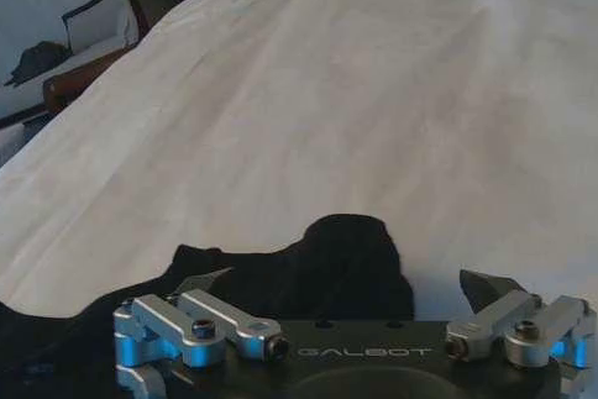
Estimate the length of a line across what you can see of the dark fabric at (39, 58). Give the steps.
Physical size ≈ 38.5 cm
Edges: (12, 71), (64, 47)
Apparent size = √((64 − 12)² + (71 − 47)²) = 57 px
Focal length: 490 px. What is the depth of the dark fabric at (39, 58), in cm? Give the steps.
Depth = focal length × physical size / apparent size = 490 × 38.5 / 57 = 331.0 cm
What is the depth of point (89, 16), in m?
3.322
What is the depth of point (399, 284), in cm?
21.5
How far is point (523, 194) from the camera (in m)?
0.255
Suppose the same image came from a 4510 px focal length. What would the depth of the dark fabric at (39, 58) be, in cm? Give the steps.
Depth = focal length × physical size / apparent size = 4510 × 38.5 / 57 = 3046.2 cm
